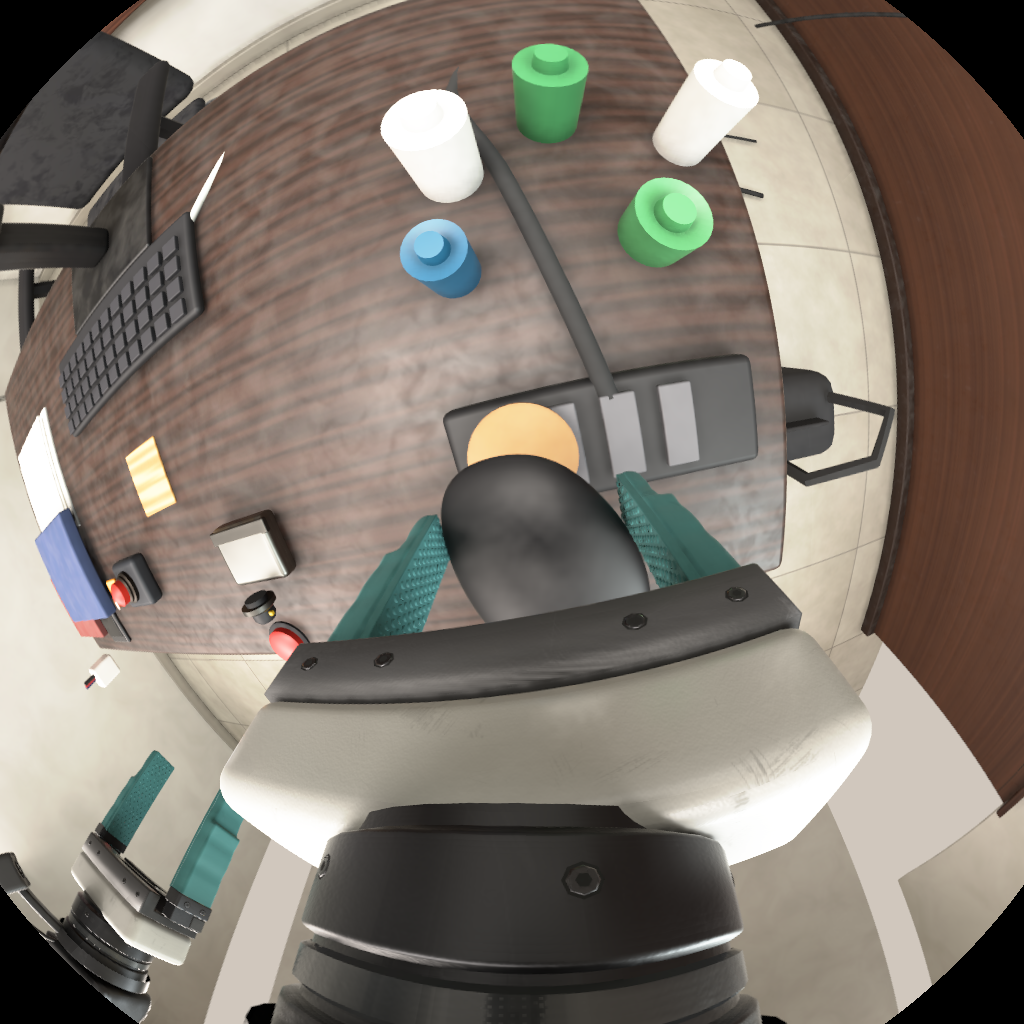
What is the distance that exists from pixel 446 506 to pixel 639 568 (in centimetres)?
9.5

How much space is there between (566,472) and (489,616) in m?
0.083

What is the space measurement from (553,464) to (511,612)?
0.074 meters

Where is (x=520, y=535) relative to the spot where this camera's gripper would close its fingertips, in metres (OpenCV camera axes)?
(-0.005, 0.008, -0.021)

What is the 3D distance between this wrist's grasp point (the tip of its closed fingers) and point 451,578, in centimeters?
23.7

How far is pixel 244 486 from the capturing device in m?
0.371

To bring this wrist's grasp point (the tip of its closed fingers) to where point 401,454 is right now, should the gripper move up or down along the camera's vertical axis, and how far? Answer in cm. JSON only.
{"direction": "up", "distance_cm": 5.7}

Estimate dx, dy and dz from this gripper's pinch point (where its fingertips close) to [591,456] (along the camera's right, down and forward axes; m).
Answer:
(0.058, -0.049, 0.127)

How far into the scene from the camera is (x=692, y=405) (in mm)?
283

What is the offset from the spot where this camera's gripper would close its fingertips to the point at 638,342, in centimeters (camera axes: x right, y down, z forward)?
(10.3, -15.1, 11.6)

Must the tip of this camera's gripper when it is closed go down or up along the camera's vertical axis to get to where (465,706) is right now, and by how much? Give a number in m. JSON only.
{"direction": "down", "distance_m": 0.029}

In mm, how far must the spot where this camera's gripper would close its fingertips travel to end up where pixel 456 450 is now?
152

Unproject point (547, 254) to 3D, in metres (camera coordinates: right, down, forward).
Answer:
(0.029, -0.208, 0.259)

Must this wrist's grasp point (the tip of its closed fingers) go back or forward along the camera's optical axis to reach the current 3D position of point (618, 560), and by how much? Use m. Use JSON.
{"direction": "back", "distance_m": 0.019}

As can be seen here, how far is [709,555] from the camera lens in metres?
0.094

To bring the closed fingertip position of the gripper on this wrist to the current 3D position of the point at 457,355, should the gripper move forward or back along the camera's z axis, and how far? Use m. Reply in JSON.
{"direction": "forward", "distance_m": 0.128}

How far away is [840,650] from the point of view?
139.3cm

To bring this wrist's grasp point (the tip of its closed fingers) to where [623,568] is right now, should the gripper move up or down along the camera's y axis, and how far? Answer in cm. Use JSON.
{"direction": "down", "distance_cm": 2.4}

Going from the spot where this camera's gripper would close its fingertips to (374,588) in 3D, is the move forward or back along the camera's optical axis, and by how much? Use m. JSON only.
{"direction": "back", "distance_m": 0.060}

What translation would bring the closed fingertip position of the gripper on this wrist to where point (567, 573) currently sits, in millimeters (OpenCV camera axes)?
(16, 25, -19)
